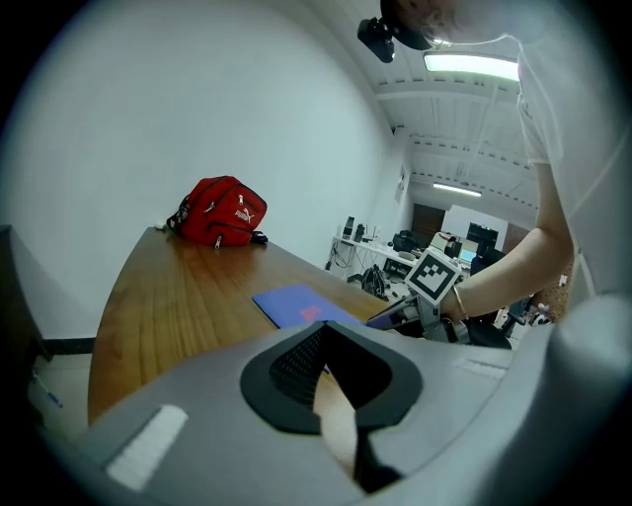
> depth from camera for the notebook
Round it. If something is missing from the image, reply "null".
The notebook sits about 31 cm away.
